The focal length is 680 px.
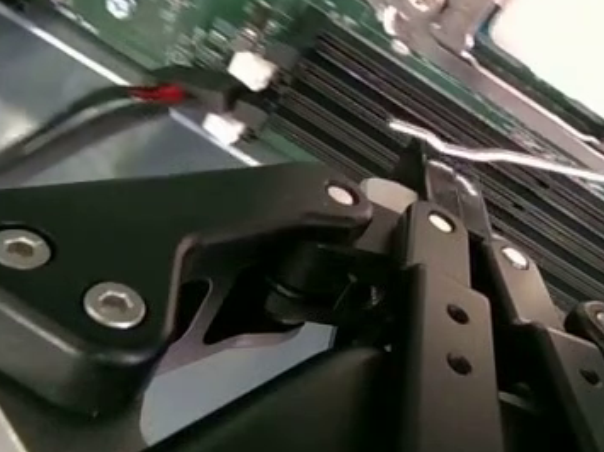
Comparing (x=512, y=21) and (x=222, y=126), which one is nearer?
(x=512, y=21)

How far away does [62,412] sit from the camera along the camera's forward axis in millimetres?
73

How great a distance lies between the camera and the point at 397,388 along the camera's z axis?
0.255 ft

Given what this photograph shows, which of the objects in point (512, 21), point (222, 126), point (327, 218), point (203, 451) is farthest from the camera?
point (222, 126)

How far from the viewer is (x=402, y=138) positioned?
17.6cm

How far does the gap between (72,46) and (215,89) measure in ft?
0.17

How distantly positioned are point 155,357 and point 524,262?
7.6 centimetres

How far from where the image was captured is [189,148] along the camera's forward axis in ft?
0.62

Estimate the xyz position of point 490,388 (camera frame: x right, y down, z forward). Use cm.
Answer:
(2.3, 2.0, 7.9)

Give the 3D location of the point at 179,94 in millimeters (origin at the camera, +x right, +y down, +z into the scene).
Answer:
(-29, -32, 167)

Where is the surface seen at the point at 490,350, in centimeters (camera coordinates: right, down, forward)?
(2.5, 1.6, 8.6)

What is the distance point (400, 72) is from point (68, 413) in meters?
0.12

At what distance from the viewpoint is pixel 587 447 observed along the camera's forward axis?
76 mm

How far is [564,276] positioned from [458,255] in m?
0.09

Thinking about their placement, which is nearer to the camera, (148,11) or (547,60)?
(547,60)

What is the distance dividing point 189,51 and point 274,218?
0.328ft

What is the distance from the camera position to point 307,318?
0.11m

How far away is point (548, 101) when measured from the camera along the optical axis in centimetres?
15.0

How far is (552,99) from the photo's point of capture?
0.15 meters

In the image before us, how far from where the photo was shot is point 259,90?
0.549ft

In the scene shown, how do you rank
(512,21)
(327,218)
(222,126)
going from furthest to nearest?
(222,126) → (512,21) → (327,218)

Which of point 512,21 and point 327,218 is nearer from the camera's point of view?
point 327,218

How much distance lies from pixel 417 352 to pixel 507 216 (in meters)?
0.11
